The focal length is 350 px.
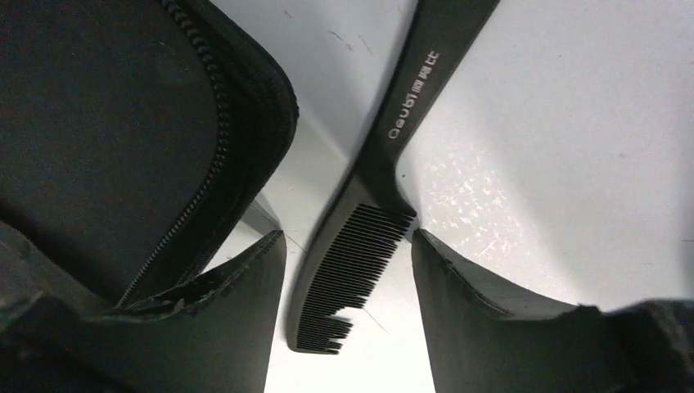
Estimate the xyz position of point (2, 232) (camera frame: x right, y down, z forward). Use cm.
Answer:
(-12.2, 1.2, 12.3)

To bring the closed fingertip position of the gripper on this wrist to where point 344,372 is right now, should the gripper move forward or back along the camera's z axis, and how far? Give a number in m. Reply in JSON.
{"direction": "forward", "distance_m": 0.070}

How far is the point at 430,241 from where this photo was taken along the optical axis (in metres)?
0.125

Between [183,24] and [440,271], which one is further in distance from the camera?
[440,271]

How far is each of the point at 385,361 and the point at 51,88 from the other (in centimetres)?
20.2

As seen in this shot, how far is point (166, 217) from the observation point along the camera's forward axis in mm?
99

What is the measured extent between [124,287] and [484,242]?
5.49 inches

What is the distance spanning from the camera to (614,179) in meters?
0.133

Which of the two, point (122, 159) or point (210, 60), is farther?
point (122, 159)

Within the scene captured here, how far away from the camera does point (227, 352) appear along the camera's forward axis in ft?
0.258

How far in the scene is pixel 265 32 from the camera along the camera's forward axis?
0.102m

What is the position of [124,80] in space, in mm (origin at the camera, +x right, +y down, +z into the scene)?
(-54, -28, 83)

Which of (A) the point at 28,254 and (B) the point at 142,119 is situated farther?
(A) the point at 28,254

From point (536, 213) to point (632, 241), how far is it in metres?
0.050

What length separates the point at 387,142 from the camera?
0.406 ft

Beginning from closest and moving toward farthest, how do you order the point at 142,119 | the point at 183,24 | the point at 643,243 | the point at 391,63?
1. the point at 183,24
2. the point at 142,119
3. the point at 391,63
4. the point at 643,243

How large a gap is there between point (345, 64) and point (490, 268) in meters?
0.113

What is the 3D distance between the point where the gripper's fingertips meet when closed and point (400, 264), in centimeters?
2.9

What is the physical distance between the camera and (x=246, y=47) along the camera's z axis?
0.241 ft

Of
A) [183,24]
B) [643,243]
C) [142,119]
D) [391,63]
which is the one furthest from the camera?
[643,243]

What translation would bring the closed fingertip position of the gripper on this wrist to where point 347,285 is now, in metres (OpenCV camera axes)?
(-0.001, 0.025, 0.020)

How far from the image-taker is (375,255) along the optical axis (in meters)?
0.157

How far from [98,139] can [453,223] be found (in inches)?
4.94

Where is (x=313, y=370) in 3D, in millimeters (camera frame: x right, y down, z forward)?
(-23, 108, 219)

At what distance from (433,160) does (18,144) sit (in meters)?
0.132

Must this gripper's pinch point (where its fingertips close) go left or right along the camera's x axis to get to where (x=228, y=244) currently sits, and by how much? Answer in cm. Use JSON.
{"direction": "left", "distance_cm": 5.3}

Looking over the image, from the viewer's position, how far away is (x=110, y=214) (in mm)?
106
